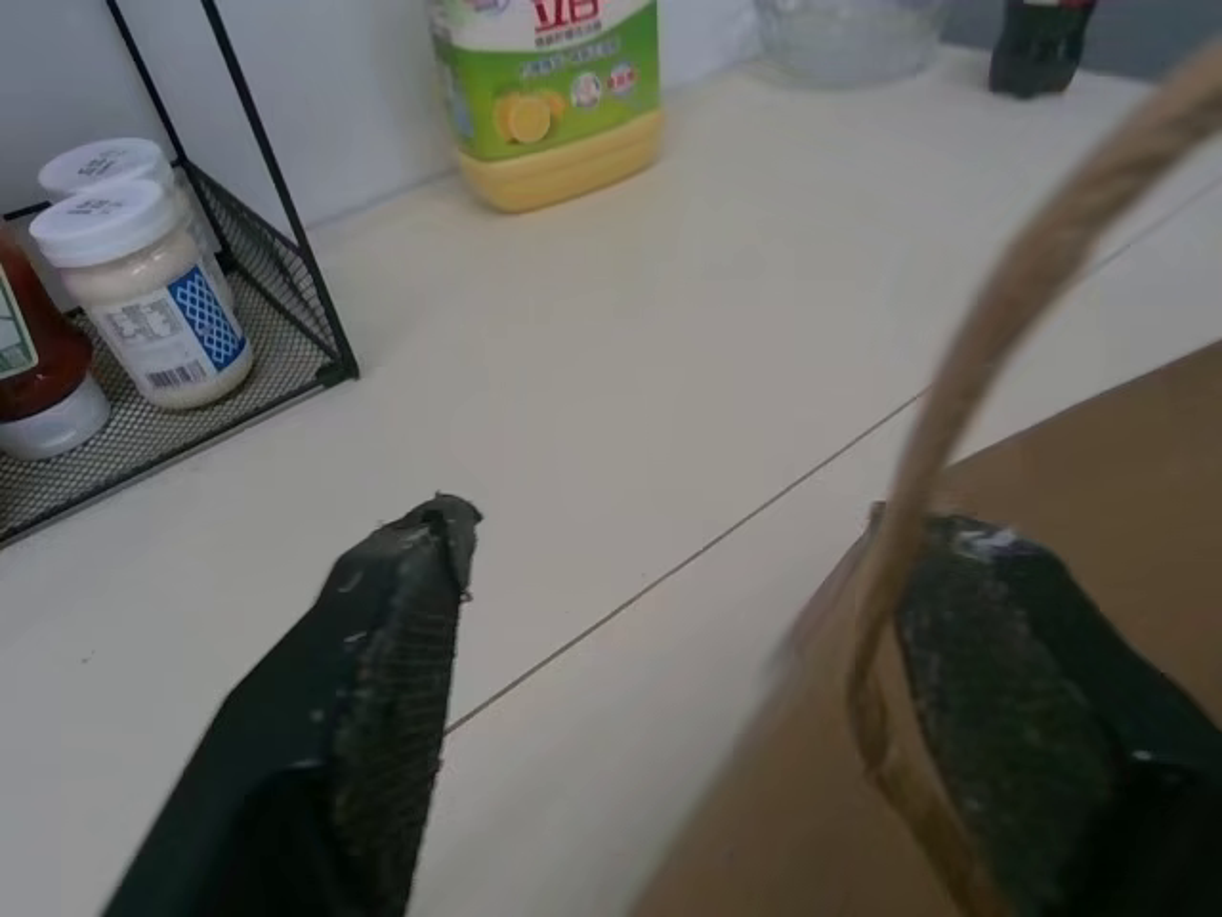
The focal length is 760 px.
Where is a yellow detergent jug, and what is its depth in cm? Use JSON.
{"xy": [548, 81], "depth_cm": 44.6}
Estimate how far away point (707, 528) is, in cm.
29.3
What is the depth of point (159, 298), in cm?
33.5
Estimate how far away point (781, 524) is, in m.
0.290
